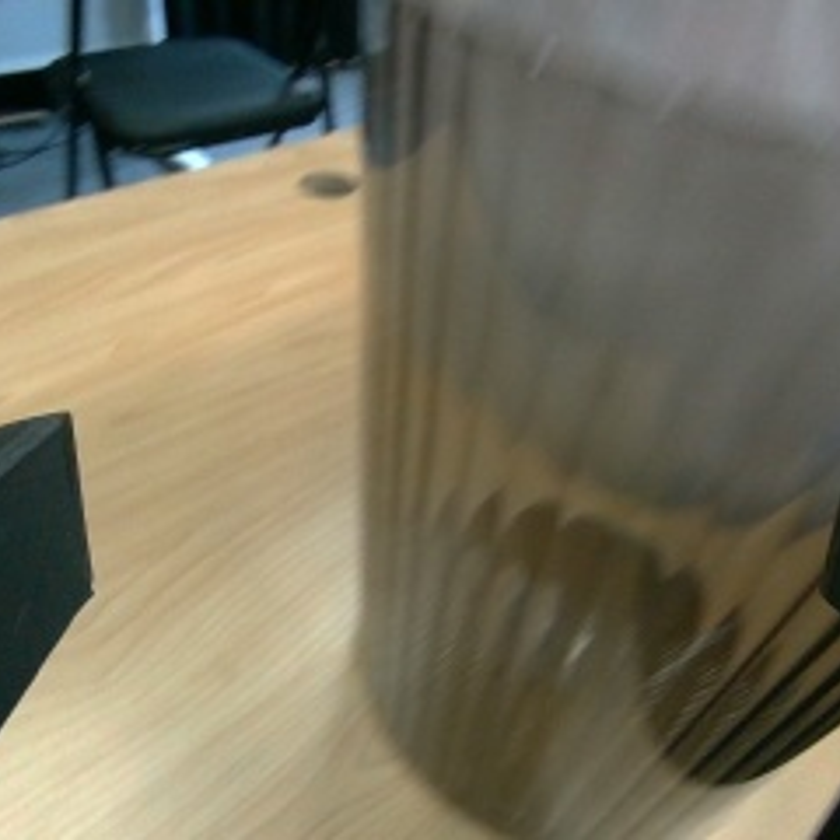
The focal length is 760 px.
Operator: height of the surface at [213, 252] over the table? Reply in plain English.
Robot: It's 0.0 cm up.
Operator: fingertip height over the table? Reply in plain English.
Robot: The tips are 20.3 cm up.
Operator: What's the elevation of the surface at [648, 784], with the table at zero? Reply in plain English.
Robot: It's 6.3 cm up.
